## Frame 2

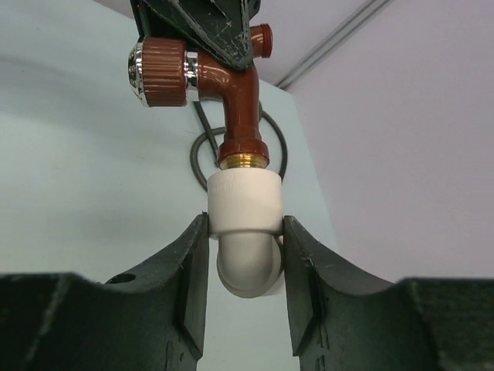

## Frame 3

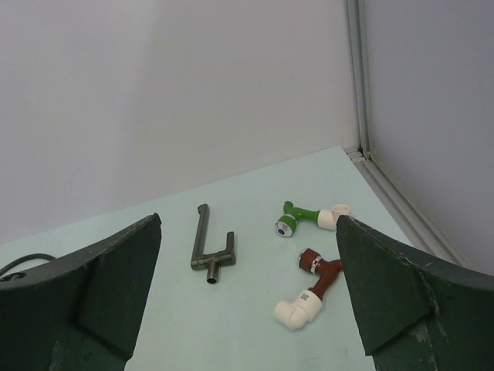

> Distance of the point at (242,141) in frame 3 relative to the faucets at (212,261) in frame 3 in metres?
around 0.340m
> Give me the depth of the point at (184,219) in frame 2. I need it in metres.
around 0.484m
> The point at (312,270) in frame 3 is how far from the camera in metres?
around 0.497m
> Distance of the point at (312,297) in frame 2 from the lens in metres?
around 0.075m
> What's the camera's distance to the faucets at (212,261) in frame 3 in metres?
around 0.575m
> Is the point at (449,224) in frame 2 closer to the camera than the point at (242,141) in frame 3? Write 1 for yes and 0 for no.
1
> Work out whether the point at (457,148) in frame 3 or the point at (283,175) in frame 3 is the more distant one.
the point at (283,175) in frame 3
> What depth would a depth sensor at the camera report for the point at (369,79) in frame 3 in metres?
around 0.680m
